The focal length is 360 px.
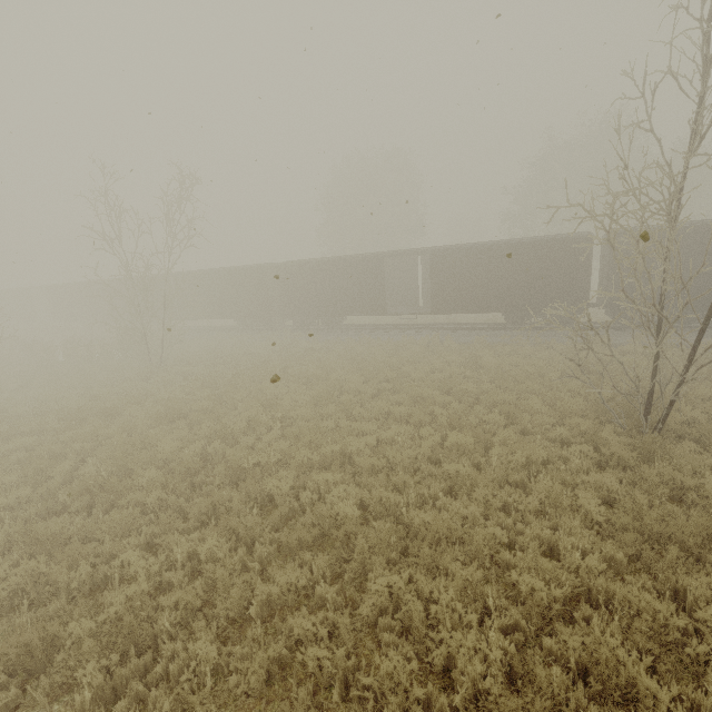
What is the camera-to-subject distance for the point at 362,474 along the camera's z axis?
7.72 meters

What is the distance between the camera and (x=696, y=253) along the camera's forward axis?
51.8ft

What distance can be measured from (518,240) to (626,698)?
730 inches

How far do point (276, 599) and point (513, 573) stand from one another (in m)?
3.26

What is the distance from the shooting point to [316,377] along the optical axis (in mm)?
14656

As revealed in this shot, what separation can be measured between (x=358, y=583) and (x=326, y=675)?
4.71 ft

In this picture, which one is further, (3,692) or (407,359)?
(407,359)

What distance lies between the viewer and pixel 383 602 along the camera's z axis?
4688 mm

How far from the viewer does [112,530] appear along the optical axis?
6.48m

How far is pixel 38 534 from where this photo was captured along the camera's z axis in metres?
6.22

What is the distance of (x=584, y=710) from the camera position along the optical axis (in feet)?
11.6

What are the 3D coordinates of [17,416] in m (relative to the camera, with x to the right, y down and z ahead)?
(-12.30, 2.20, 12.92)

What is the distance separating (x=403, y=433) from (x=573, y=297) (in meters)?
14.0

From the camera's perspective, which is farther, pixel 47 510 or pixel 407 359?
pixel 407 359

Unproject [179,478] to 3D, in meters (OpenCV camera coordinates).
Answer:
(-3.88, 2.70, 7.83)

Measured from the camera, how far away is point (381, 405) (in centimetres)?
1095

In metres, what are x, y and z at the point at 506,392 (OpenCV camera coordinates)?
(5.02, 1.20, 11.86)

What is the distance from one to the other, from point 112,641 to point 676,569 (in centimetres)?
747

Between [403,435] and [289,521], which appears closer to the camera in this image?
[289,521]

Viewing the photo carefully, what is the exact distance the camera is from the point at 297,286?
24297 millimetres

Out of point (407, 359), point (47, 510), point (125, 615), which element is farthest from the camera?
point (407, 359)

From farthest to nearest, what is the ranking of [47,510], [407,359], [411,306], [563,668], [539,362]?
[411,306]
[407,359]
[539,362]
[47,510]
[563,668]
